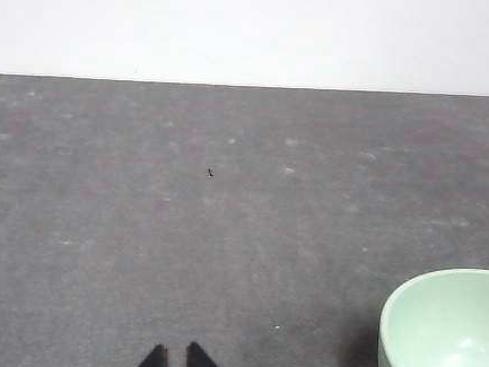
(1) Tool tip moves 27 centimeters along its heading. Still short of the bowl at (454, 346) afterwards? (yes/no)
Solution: No
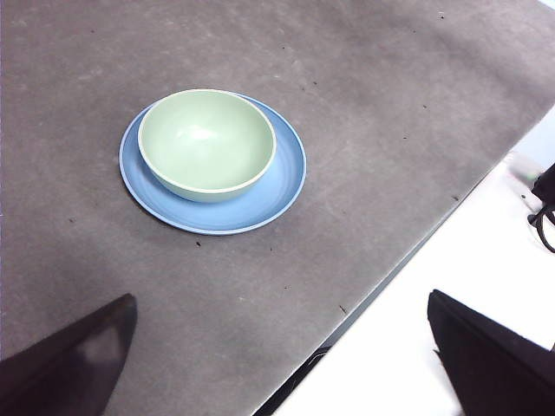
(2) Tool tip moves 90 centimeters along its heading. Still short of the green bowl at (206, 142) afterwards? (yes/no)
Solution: No
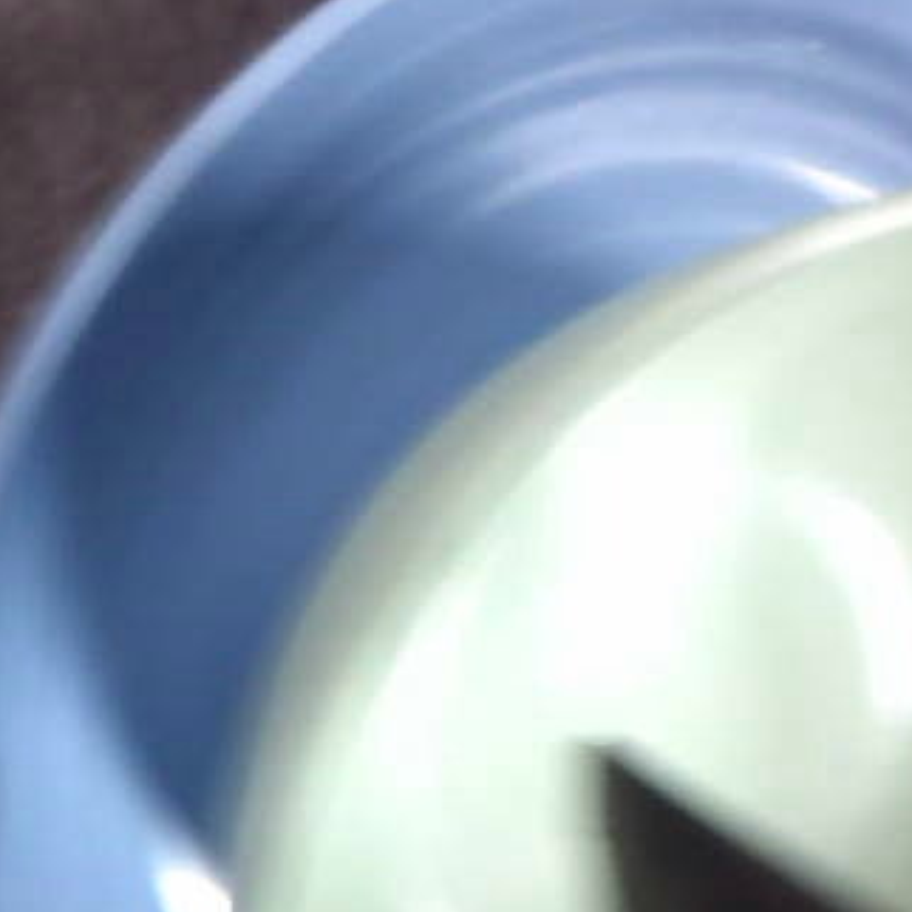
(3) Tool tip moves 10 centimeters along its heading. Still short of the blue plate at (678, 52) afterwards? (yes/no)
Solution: No
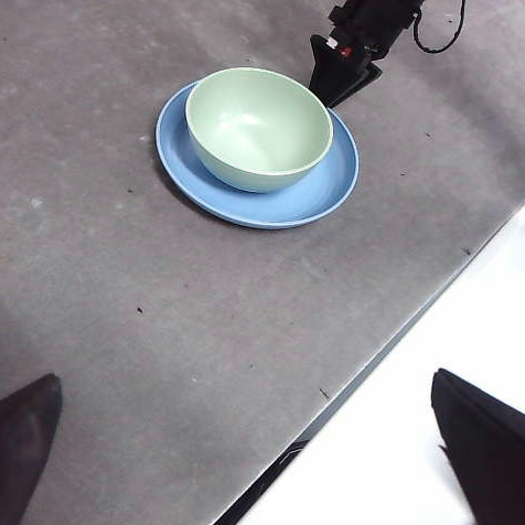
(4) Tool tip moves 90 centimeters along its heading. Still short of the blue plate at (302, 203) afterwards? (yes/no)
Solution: No
